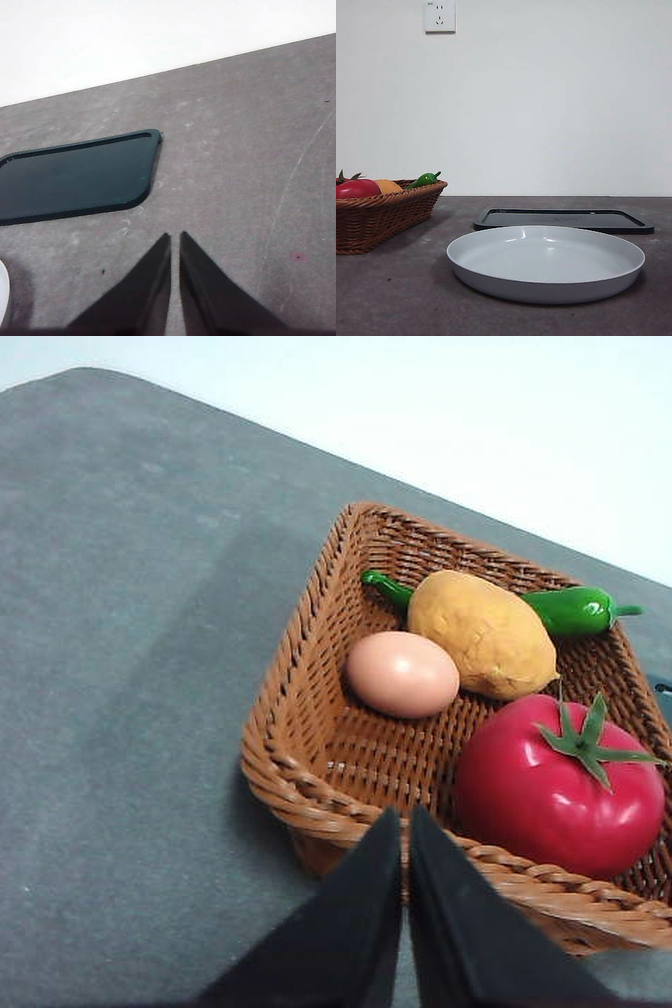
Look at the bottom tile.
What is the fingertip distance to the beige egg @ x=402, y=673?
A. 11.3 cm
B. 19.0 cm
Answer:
B
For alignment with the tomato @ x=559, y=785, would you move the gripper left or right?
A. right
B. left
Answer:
A
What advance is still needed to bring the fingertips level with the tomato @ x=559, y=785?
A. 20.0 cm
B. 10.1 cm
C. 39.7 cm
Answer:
B
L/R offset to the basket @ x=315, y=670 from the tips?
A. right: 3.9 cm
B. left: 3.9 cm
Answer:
B
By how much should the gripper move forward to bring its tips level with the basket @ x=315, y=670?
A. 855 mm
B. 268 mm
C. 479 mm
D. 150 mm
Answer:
D
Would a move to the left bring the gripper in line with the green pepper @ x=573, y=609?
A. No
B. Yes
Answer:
A
